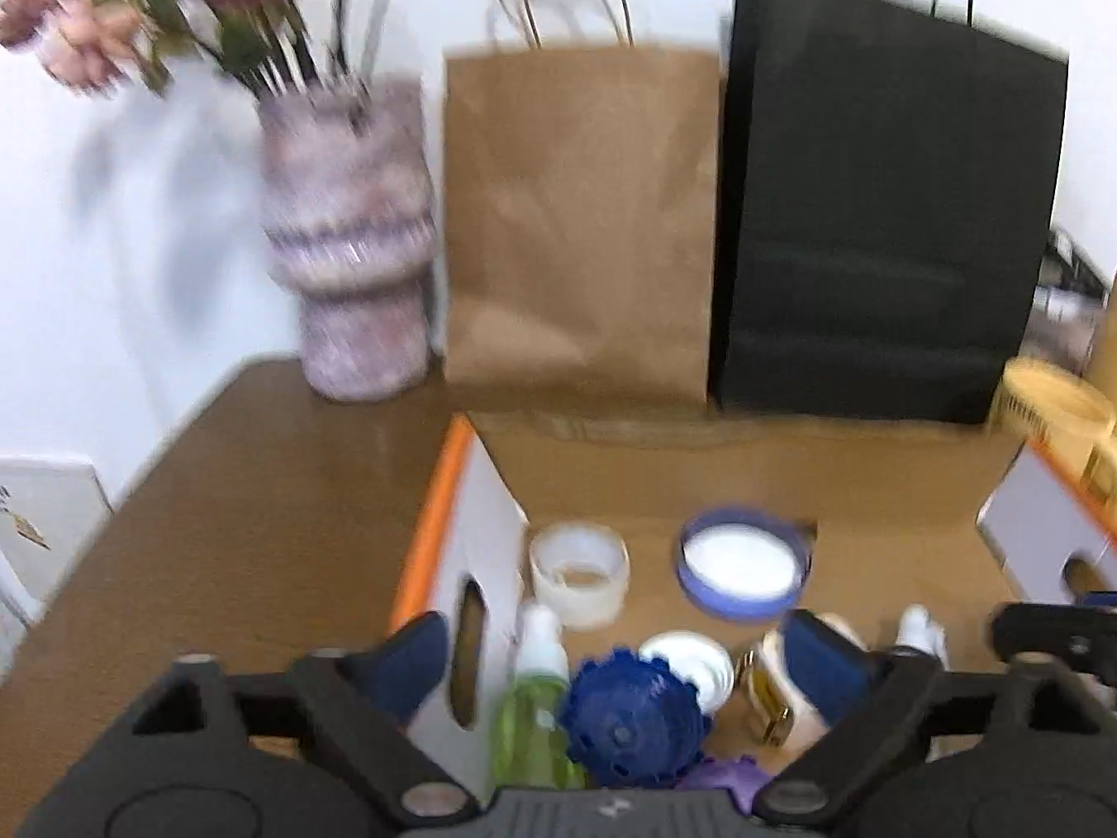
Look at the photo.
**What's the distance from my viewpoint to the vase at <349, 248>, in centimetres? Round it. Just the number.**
37

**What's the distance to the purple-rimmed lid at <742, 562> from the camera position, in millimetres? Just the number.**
302

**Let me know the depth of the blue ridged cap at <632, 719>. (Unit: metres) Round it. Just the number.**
0.20

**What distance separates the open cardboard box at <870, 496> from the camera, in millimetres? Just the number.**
324

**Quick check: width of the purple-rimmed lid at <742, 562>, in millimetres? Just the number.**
67

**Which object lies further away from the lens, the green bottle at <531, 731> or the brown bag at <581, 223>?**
brown bag

